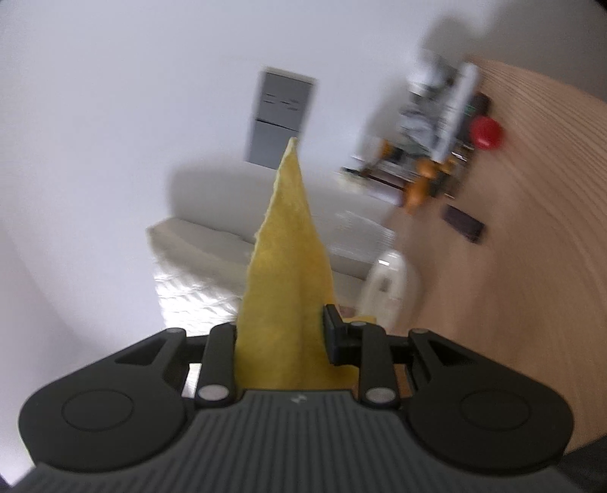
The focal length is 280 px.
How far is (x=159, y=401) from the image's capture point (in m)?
0.051

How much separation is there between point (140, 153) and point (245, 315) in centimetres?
59.9

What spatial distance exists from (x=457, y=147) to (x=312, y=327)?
28.1 cm

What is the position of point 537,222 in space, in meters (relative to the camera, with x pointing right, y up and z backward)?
(0.170, 0.016, -0.148)

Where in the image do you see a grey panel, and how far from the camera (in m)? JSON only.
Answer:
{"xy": [279, 117], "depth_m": 0.445}

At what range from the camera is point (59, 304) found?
1421 millimetres

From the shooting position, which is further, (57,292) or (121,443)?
(57,292)

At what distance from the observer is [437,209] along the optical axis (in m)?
0.318

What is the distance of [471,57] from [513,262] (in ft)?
1.035

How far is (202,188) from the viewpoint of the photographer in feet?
1.890

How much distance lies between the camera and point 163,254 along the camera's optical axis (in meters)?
0.595

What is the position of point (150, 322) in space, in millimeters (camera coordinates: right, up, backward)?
(-615, -331, -1078)

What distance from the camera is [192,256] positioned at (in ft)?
1.907

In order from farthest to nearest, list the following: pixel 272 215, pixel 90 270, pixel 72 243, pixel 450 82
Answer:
pixel 90 270
pixel 72 243
pixel 450 82
pixel 272 215

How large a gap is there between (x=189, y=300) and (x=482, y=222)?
2.013 feet

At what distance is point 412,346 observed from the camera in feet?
0.263

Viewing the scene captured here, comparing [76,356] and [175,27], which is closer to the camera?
[175,27]

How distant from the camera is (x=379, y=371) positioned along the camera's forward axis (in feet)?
0.212
